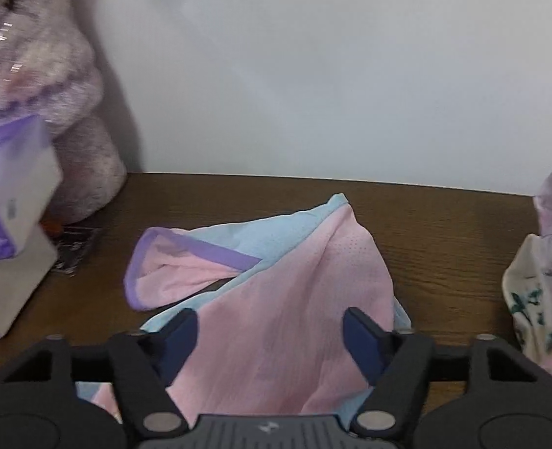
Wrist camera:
point-to-point distance the spot at pixel (x=117, y=288)–the brown worktop at pixel (x=442, y=228) - 243 millimetres
depth of the brown worktop at pixel (x=442, y=228) - 248 millimetres
depth at the spot at pixel (x=51, y=25) - 229 millimetres
